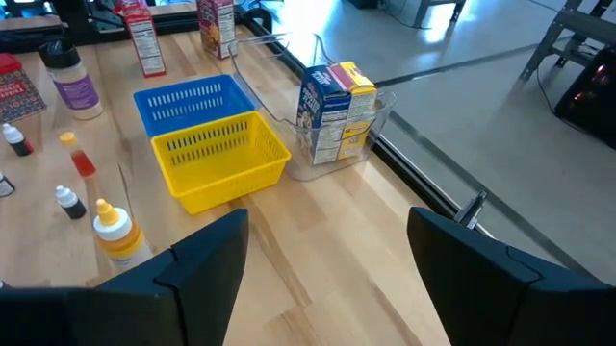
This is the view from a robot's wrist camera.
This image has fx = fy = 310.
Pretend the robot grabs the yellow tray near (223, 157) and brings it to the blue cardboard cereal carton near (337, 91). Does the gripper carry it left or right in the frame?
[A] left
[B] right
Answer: B
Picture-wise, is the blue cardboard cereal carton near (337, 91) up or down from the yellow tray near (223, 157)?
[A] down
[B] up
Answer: B
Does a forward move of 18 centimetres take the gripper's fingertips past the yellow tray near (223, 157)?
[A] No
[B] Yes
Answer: A
